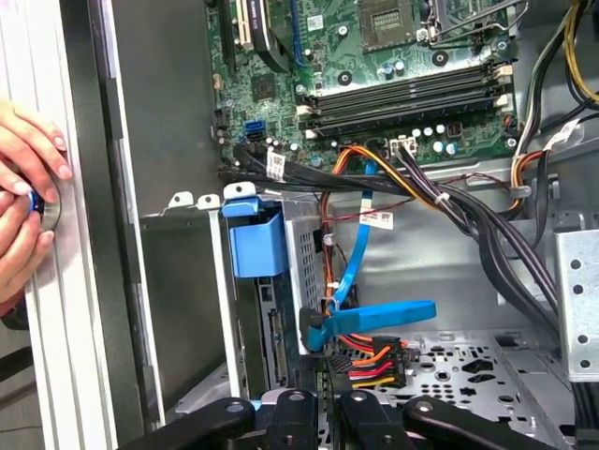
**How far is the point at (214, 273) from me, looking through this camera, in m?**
0.317 m

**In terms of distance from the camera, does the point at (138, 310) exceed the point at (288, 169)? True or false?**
false

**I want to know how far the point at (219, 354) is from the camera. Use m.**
0.301 m

